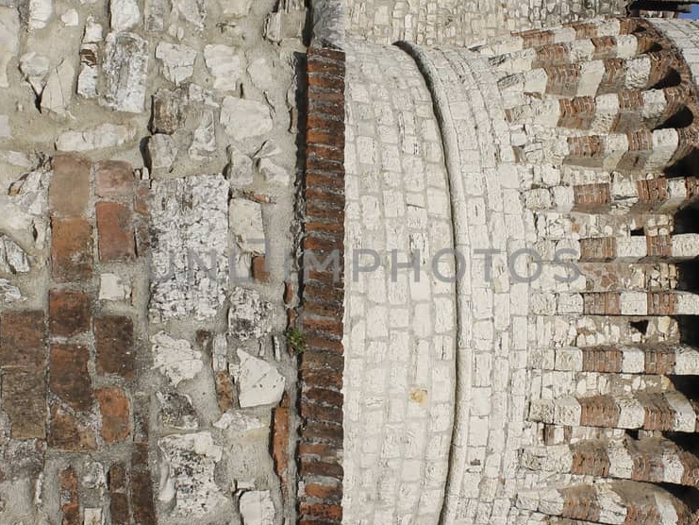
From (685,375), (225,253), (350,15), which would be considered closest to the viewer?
(225,253)

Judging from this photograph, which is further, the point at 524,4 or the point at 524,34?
the point at 524,4

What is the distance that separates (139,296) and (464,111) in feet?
8.26

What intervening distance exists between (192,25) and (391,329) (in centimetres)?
199

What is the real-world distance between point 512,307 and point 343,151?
4.77 feet

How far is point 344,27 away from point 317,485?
7.90 feet

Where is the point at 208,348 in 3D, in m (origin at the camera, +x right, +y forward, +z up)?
(-0.69, 5.83, -0.42)

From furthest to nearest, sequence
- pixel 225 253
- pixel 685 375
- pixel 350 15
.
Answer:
pixel 350 15
pixel 685 375
pixel 225 253

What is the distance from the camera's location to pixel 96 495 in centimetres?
556

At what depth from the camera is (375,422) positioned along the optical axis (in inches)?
268

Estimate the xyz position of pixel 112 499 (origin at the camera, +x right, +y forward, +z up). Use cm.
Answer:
(-111, 558, -110)

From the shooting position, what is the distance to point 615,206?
726 centimetres

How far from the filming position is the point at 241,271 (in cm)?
594

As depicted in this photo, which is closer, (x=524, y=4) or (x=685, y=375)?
(x=685, y=375)

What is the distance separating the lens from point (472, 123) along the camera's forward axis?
725cm

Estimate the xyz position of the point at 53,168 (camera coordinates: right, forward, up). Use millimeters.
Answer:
(-1452, 5863, 461)

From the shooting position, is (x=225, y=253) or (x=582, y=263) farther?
(x=582, y=263)

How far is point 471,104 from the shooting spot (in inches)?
289

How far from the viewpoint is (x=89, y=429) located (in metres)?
5.60

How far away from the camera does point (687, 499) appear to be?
24.1 ft

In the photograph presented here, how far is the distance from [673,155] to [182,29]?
3.13 meters

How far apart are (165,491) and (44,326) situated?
0.97 m

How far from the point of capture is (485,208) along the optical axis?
23.0 feet
